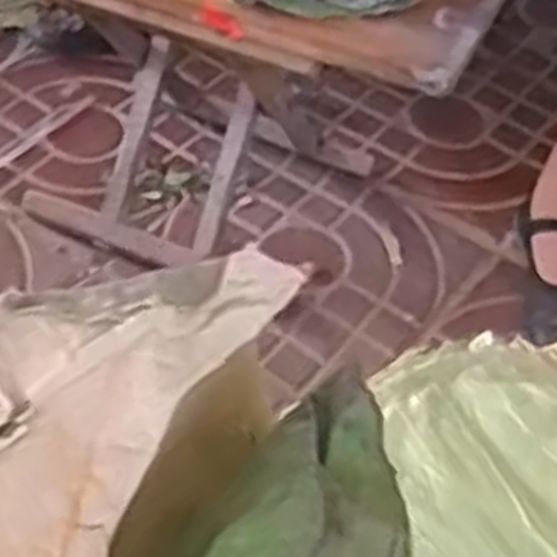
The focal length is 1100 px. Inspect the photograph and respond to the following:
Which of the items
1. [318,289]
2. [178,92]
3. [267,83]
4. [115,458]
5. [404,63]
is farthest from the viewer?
[178,92]

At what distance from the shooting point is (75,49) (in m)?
1.370

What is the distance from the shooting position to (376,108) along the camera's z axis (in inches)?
54.33

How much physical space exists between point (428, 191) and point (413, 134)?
0.107 meters

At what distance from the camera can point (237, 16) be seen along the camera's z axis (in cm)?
90.9

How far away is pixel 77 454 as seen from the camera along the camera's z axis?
23.5 centimetres

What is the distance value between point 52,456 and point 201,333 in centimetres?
5.6

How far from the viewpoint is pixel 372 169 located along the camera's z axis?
129.4cm

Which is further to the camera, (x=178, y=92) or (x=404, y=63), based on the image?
(x=178, y=92)

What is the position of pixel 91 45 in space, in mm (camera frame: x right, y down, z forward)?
(-237, -295, 1373)

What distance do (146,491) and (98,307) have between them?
11.5 centimetres

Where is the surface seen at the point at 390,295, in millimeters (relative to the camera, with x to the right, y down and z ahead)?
(117, 18, 1167)

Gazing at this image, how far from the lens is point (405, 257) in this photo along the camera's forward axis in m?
1.206

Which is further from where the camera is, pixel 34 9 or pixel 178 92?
pixel 34 9

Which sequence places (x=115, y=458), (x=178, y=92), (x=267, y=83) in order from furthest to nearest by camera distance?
(x=178, y=92)
(x=267, y=83)
(x=115, y=458)

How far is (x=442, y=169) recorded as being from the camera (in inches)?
51.79

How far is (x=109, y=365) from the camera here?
0.814 feet

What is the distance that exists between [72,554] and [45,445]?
24mm

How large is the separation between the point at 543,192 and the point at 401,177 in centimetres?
18.7

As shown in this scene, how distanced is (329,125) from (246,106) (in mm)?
244

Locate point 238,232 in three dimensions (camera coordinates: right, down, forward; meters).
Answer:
(-0.044, -0.050, 1.200)

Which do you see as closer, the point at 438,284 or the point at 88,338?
the point at 88,338

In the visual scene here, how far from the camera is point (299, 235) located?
1.213 meters
